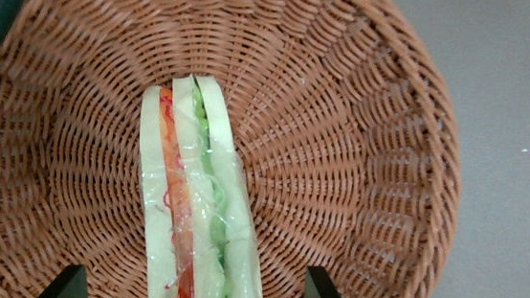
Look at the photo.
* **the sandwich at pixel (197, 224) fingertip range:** 2.1 centimeters.
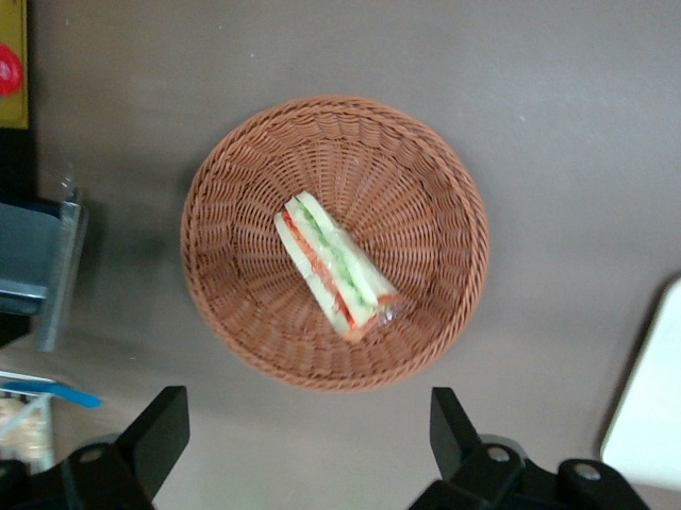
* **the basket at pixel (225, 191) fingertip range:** 28.7 centimeters.
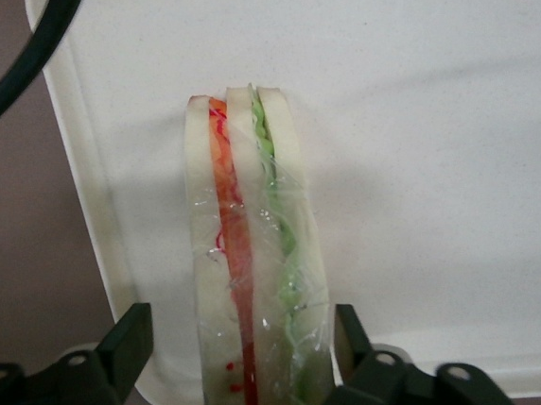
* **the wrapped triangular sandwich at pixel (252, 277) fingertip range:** 3.8 centimeters.
